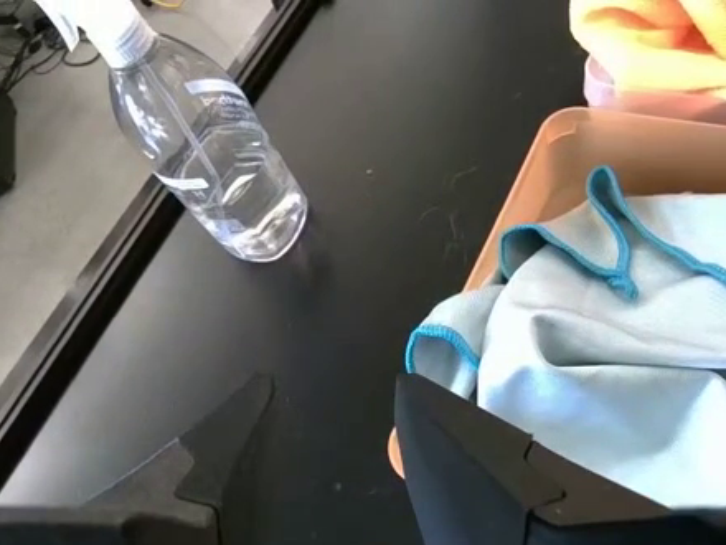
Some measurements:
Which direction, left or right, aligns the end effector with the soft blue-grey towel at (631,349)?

Right.

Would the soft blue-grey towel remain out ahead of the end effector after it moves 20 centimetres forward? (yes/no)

No.

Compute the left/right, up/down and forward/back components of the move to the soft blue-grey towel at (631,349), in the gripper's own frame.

Right by 14.4 centimetres, then down by 4.6 centimetres, then forward by 12.1 centimetres.

